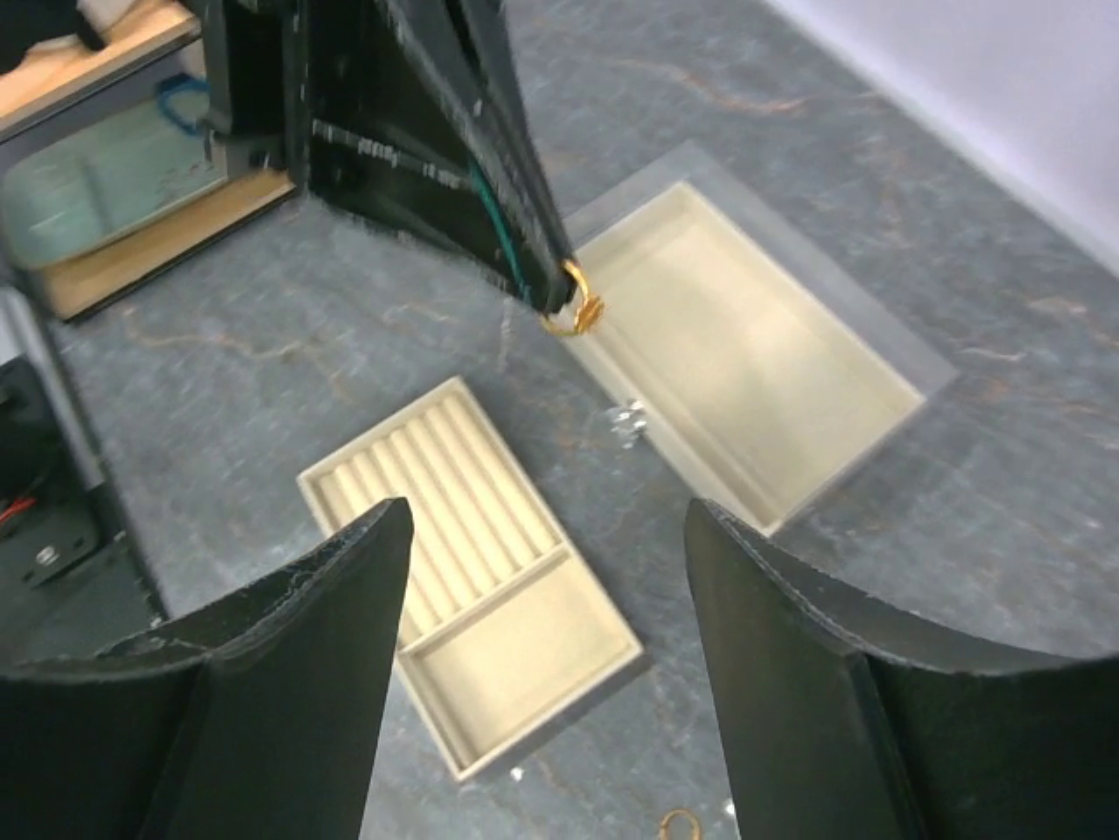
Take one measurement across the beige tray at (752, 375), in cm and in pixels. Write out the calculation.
Physical span ≈ 15.1 cm
Edge pixels: (644, 416), (812, 248)
Apparent span = sqrt((812 - 644)^2 + (416 - 248)^2) = 238 px
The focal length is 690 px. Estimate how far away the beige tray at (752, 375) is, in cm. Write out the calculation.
Depth = focal length * physical span / apparent span = 690 * 15.1 / 238 = 43.8 cm
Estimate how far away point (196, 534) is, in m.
0.500
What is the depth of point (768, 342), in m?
0.462
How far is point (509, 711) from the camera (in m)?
0.429
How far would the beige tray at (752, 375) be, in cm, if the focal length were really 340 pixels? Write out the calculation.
Depth = focal length * physical span / apparent span = 340 * 15.1 / 238 = 21.6 cm
